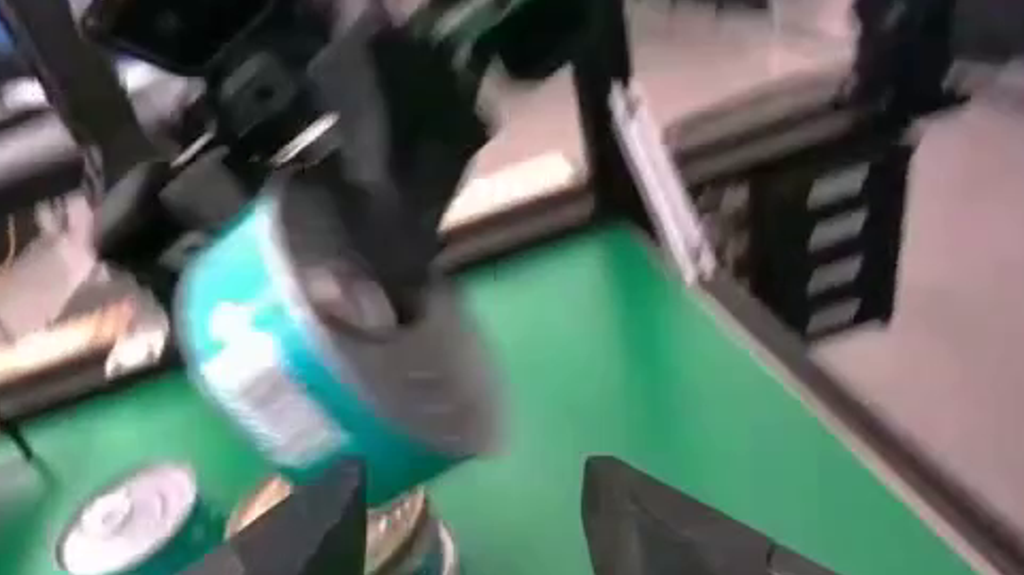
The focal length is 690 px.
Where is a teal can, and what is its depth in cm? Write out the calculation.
Position in the image: (145, 529)
Edge pixels: (71, 574), (200, 498)
Apparent size = √((200 - 71)² + (574 - 498)²) = 150 px
Real size ≈ 7.5 cm
Distance = focal length · real size / apparent size = 690 · 7.5 / 150 = 34.5 cm
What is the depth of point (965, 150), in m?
1.94
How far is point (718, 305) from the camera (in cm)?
42.8
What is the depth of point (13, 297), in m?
3.36
